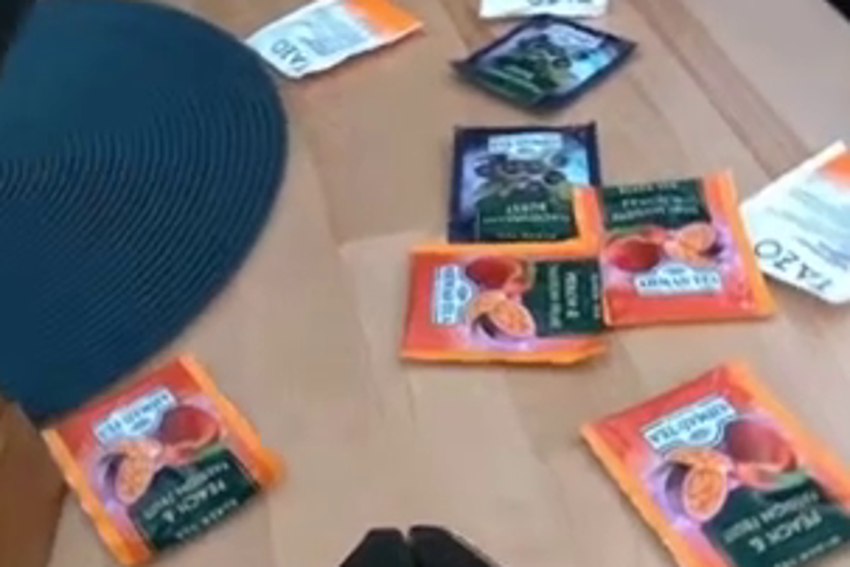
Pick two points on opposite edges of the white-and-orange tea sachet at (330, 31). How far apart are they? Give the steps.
Real span ≈ 8.4 cm
Edges: (263, 58), (396, 5)
Span in pixels = √((396 - 263)² + (58 - 5)²) = 143 px
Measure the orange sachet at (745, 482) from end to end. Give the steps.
Real span ≈ 7.4 cm
Edges: (674, 388), (805, 563)
Span in pixels = √((805 - 674)² + (563 - 388)²) = 219 px
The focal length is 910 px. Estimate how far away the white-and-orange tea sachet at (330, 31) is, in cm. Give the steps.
Distance from the camera = focal length × real span / span in pixels = 910 × 8.4 / 143 = 53.5 cm
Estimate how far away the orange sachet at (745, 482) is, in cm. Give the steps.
Distance from the camera = focal length × real span / span in pixels = 910 × 7.4 / 219 = 30.7 cm
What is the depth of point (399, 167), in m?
0.425
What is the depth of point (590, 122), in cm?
42.7
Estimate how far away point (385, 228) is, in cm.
39.9
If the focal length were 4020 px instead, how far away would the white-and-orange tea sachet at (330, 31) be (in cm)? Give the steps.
Distance from the camera = focal length × real span / span in pixels = 4020 × 8.4 / 143 = 236.1 cm
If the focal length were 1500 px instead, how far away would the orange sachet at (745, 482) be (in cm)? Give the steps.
Distance from the camera = focal length × real span / span in pixels = 1500 × 7.4 / 219 = 50.7 cm
